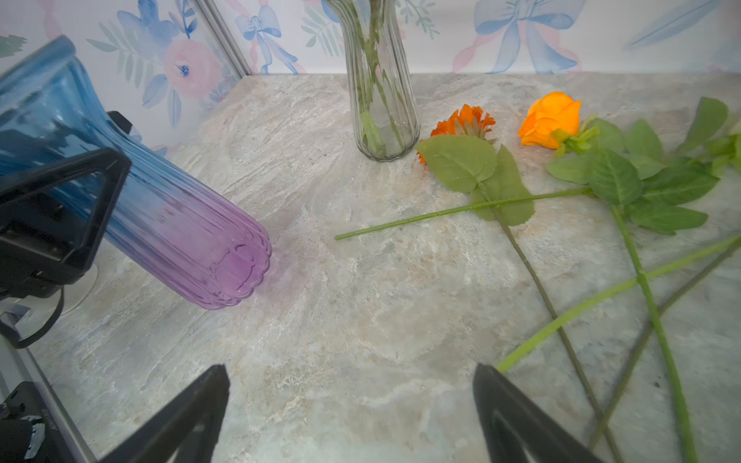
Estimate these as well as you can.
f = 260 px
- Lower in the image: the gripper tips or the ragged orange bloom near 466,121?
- the gripper tips
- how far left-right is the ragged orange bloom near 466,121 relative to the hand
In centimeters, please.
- 14.0 centimeters to the right
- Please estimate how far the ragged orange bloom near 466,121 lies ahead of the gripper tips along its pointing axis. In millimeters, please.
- ~292 millimeters
